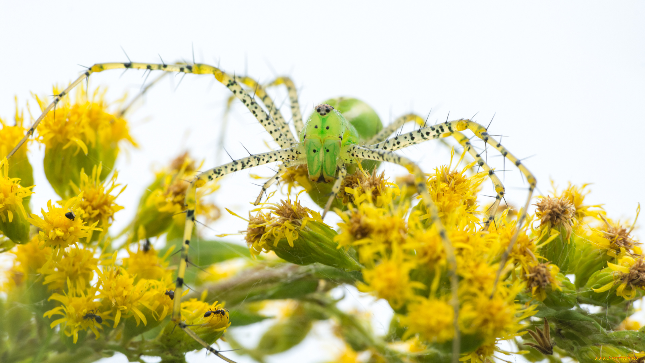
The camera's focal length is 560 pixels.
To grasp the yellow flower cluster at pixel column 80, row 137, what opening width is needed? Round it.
about 0.01 m
